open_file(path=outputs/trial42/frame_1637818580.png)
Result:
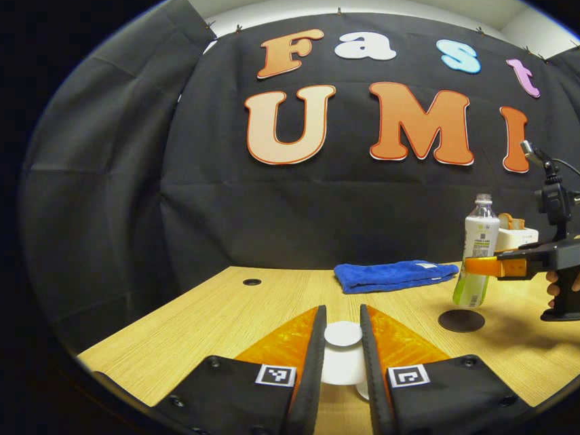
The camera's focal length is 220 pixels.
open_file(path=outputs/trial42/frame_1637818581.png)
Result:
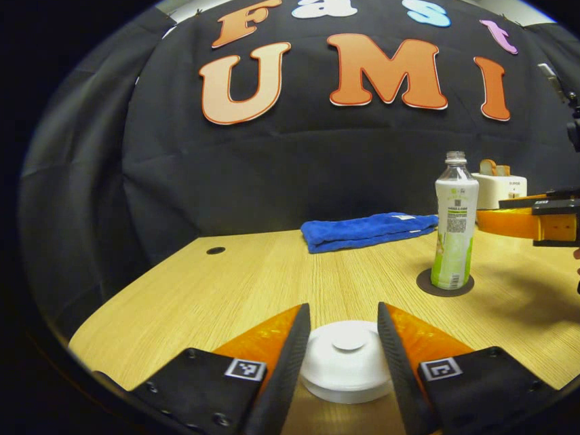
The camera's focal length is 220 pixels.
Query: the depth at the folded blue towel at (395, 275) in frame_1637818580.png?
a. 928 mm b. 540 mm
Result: b
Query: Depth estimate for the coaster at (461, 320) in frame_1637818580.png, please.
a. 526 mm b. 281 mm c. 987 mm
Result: b
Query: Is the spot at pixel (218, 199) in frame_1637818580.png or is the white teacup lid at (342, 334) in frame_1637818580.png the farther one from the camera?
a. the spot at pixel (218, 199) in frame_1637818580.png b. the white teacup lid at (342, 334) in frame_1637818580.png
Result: a
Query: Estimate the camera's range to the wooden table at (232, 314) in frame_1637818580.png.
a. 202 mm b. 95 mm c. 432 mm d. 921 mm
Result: c
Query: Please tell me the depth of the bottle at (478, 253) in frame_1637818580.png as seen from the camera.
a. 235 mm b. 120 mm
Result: a
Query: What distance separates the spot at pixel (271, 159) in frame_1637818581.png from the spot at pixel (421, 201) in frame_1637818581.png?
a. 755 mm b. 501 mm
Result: b
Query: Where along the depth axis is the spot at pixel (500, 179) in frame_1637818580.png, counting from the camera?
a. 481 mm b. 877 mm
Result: a
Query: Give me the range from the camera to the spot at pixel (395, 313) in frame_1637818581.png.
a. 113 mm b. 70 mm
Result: a
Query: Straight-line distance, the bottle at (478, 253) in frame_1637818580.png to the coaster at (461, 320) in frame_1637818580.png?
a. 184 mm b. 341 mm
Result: a
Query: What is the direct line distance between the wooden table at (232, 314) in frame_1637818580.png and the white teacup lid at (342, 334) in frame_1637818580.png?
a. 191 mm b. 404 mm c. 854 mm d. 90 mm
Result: b
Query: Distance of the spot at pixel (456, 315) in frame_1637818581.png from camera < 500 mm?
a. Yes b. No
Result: a
